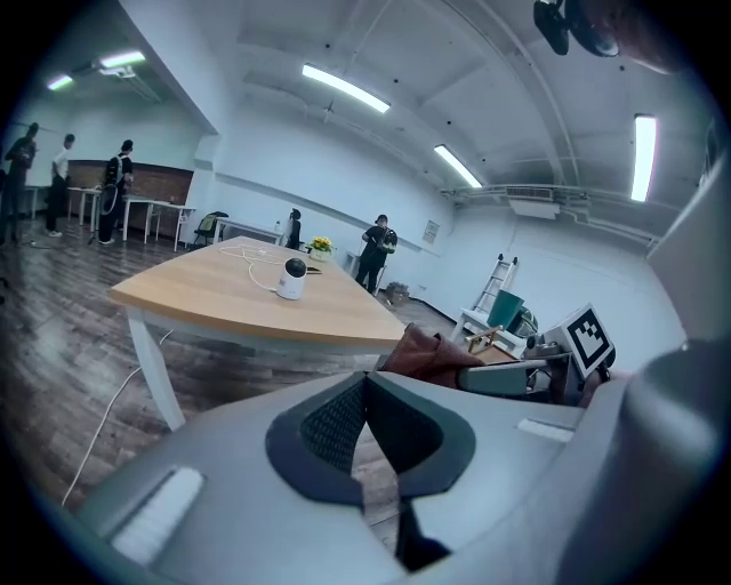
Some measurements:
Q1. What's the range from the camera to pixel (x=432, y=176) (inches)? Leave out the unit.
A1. 131.5

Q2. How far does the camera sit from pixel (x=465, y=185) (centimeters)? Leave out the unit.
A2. 336.9

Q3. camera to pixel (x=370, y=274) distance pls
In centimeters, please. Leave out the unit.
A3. 330.2

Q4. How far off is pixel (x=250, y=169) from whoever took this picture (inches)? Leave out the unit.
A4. 94.4

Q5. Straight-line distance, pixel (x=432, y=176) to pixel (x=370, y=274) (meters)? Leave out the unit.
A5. 2.671

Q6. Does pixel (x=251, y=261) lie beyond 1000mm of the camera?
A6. no

